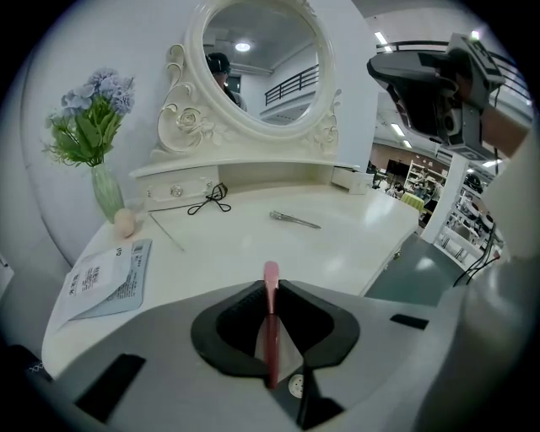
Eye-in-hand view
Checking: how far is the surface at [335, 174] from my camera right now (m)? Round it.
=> 0.43m
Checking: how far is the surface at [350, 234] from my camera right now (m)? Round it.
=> 0.19m
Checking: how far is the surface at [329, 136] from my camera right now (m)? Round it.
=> 0.46m
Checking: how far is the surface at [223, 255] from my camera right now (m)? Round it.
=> 0.14m
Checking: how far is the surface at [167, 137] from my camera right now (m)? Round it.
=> 0.24m
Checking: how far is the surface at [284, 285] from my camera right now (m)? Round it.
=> 0.09m
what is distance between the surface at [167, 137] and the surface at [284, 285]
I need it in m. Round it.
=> 0.40m
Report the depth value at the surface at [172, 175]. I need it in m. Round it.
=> 0.20m
